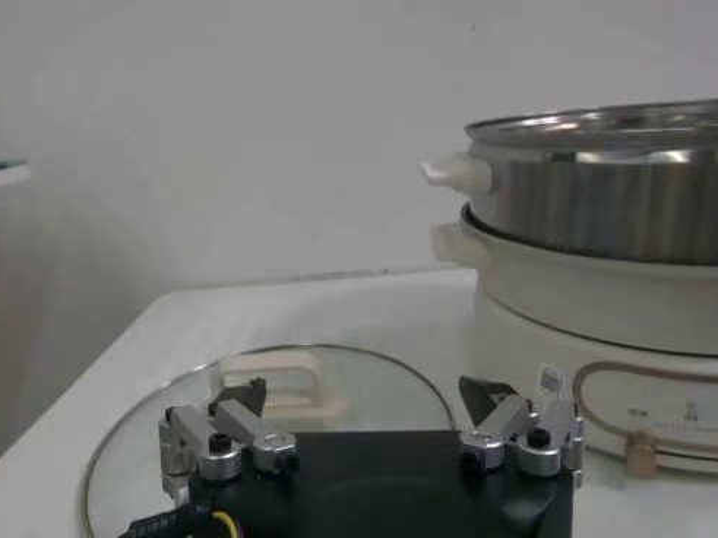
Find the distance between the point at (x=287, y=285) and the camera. 707 millimetres
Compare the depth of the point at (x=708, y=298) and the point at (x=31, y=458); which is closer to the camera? the point at (x=708, y=298)
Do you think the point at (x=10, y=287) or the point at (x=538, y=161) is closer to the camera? the point at (x=538, y=161)
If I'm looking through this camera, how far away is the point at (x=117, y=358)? 532 millimetres
